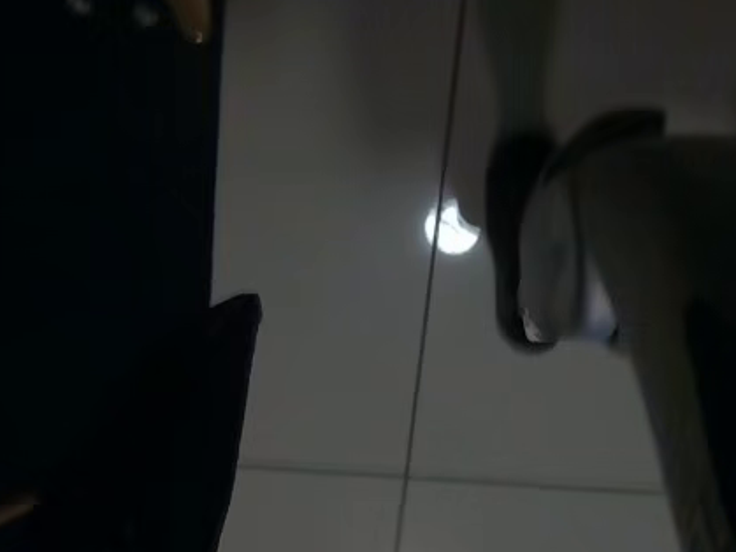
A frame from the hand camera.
Locate the pale tiled floor with one point.
Answer: (339, 181)
